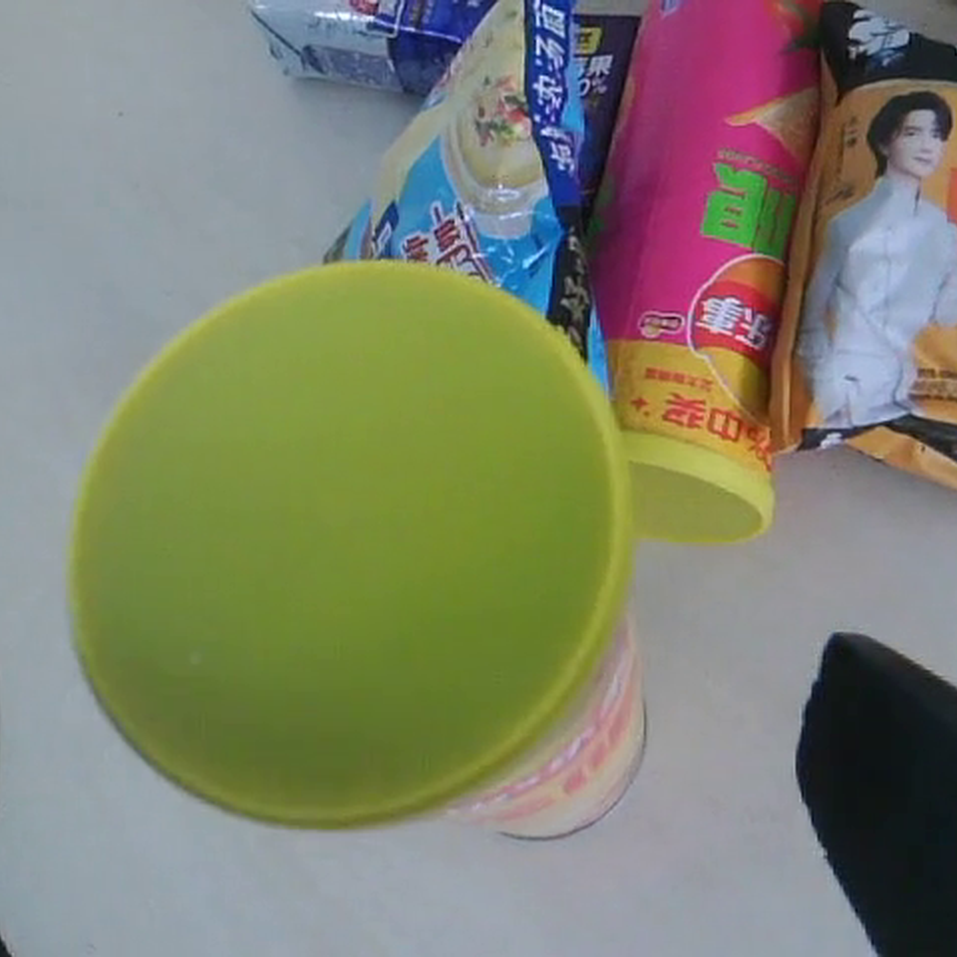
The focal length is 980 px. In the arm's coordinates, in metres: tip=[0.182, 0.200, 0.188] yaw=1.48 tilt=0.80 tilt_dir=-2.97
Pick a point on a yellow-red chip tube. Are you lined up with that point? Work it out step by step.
Yellow-red chip tube: at (351, 537)
Going straight down, the gripper lands at: (404, 696)
Offset right in the picture ≈ -0.003 m
Offset up in the picture ≈ 0.016 m
Picture right, in the arm's axes = (cos(yaw), sin(yaw)) = (cos(1.48), sin(1.48)) = (0.091, 0.996)
Picture up, in the arm's axes = (-sin(yaw), cos(yaw)) = (-0.996, 0.091)
Move = offset right × picture right + offset up × picture up = -0.003 × (0.091, 0.996) + 0.016 × (-0.996, 0.091) = (-0.016, -0.002) m
New position = tip + move = (0.182, 0.200) + (-0.016, -0.002) = (0.166, 0.198) m
Length of the move = √((-0.016)² + (-0.002)²) = 0.016 m
Lined up (within 0.02 m)? 0.016 < 0.02, so yes
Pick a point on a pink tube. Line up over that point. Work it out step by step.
Pink tube: at (704, 220)
Going straight down, the gripper lands at: (404, 696)
Offset right in the picture ≈ 0.056 m
Offset up in the picture ≈ 0.157 m
Picture right, in the arm's axes = (cos(yaw), sin(yaw)) = (cos(1.48), sin(1.48)) = (0.091, 0.996)
Picture up, in the arm's axes = (-sin(yaw), cos(yaw)) = (-0.996, 0.091)
Move = offset right × picture right + offset up × picture up = 0.056 × (0.091, 0.996) + 0.157 × (-0.996, 0.091) = (-0.151, 0.070) m
New position = tip + move = (0.182, 0.200) + (-0.151, 0.070) = (0.031, 0.270) m
Length of the move = √((-0.151)² + 0.070²) = 0.166 m
Lined up to begin with (within 0.02 m)? 0.166 ≥ 0.02, so no
